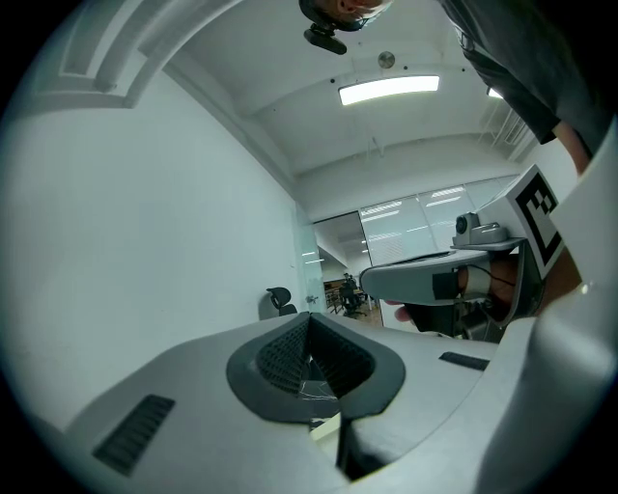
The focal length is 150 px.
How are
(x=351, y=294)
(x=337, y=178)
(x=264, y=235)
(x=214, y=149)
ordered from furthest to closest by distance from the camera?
1. (x=351, y=294)
2. (x=337, y=178)
3. (x=264, y=235)
4. (x=214, y=149)

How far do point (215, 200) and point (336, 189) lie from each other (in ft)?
8.351

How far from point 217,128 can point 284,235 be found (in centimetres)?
134.9

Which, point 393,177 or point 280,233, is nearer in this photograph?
point 280,233

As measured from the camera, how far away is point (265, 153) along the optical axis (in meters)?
2.103

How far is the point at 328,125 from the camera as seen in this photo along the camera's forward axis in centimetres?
219.4

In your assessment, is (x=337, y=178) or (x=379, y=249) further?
(x=337, y=178)

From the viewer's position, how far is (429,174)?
7.659ft

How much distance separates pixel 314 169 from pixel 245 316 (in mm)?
3262

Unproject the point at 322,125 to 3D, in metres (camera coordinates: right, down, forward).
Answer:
(0.211, -2.150, 2.188)

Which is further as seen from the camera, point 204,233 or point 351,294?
point 351,294

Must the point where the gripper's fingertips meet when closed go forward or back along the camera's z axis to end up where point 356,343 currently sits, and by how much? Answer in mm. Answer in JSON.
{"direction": "back", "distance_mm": 41}

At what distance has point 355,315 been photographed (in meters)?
4.489

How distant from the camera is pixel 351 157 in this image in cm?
294.8

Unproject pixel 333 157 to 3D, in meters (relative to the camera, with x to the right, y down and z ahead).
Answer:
(0.513, -1.928, 2.906)

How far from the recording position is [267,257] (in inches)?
54.41

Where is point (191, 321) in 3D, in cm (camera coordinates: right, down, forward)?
(-60.5, 39.2, 57.3)

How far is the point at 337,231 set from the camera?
12.987 ft

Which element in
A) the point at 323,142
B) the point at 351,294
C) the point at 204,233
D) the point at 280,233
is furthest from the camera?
the point at 351,294

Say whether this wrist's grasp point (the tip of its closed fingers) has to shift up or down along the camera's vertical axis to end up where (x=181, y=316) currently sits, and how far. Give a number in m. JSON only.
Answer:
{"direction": "down", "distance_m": 0.298}

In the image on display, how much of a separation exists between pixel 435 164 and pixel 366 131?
5.437ft

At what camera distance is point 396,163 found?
8.509 ft

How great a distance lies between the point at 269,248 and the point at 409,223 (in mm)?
2500

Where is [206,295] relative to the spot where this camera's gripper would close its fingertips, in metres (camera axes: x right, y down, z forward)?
(-0.598, 0.234, 0.592)

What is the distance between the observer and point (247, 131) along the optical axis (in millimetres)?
1642

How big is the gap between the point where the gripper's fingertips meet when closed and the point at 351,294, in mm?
4913

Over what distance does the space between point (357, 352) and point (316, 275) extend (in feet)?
7.846
